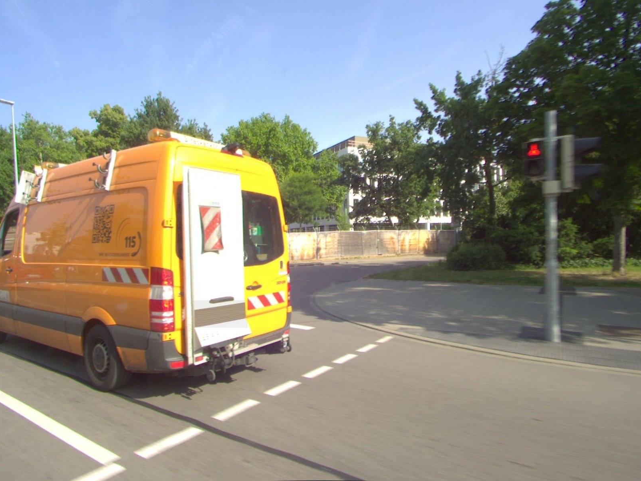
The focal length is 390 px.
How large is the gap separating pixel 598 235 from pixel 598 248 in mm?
4072

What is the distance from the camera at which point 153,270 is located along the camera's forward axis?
364 cm

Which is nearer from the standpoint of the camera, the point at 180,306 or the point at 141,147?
the point at 180,306

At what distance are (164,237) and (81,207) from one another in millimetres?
1702

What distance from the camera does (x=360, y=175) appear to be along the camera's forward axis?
39561 mm

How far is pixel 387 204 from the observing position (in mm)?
36547

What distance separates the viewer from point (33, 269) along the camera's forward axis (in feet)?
16.9

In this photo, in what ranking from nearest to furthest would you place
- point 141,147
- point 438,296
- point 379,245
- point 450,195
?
point 141,147, point 438,296, point 450,195, point 379,245

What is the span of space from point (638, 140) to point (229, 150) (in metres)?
14.8

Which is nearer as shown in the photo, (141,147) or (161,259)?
(161,259)

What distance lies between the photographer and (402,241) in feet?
120

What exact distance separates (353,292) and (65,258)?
8.85 m

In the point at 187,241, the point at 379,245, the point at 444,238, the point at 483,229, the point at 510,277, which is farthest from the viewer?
the point at 444,238

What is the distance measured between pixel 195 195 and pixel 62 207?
2447 mm

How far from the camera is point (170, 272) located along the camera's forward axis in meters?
3.44

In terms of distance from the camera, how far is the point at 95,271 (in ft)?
13.8

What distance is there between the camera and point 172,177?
3.68 meters

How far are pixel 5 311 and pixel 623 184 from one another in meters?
17.8

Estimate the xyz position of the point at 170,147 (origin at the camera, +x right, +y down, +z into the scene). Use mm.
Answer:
(-1444, -856, 3799)

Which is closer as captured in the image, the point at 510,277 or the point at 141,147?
the point at 141,147

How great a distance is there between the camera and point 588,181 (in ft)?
19.5

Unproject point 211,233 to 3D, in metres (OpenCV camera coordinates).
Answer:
(-1.02, -0.06, 3.66)

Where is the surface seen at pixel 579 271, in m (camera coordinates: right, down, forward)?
(10.78, 1.25, 16.35)
